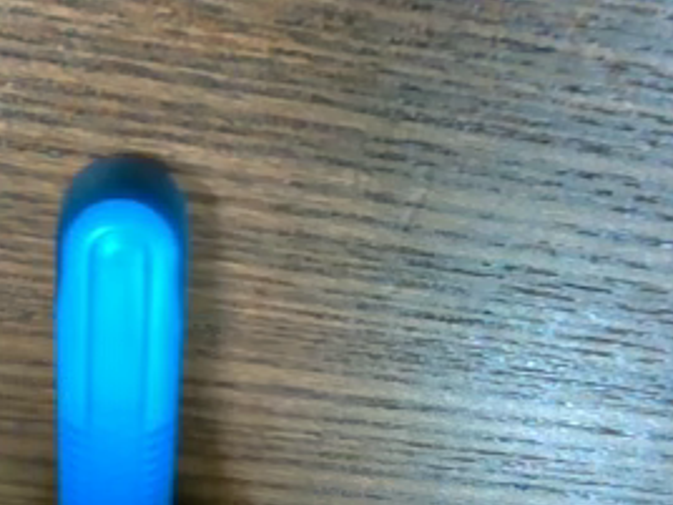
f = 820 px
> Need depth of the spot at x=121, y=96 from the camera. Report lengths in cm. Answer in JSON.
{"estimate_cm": 6.2}
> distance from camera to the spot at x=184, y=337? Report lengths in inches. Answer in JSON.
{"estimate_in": 3.0}
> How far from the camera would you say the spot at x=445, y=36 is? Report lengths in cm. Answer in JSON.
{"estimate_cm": 6.5}
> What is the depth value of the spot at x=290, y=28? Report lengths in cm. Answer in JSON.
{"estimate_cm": 6.3}
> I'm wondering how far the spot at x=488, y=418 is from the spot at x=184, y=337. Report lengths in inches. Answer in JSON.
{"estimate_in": 1.3}
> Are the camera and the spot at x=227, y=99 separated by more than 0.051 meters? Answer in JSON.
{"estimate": true}
